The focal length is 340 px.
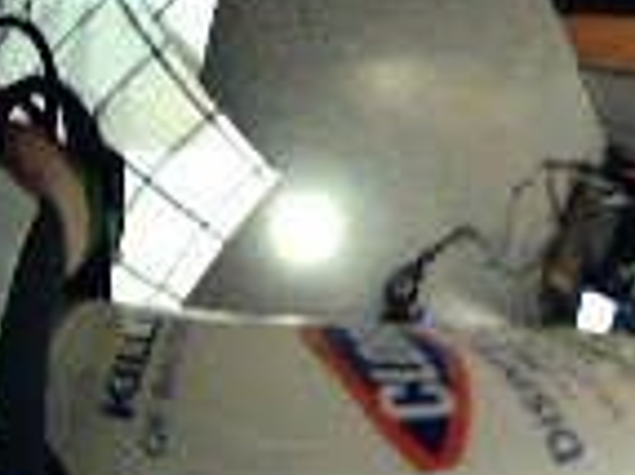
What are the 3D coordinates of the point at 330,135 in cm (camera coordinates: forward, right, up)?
(28.2, 0.8, 8.5)

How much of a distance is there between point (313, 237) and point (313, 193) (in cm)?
4.0

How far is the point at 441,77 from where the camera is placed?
0.297 metres

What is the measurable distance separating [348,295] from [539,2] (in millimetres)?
429

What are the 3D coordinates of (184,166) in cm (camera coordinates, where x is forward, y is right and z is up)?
(23.3, -9.3, 4.7)

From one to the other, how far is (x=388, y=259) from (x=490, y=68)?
0.243m

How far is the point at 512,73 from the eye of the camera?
0.326 metres

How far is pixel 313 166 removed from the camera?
28.6cm

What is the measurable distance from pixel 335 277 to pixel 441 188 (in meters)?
0.148

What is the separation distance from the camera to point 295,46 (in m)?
0.243

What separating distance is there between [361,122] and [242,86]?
4.17 inches

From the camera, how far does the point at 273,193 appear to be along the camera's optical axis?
0.903 ft

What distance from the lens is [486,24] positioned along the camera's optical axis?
29.0 centimetres

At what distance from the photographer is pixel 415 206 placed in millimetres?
340

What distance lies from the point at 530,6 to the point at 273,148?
0.352 m

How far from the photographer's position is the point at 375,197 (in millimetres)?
320

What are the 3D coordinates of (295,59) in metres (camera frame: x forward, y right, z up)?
(0.247, -0.025, 0.134)

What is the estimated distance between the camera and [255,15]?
223 mm
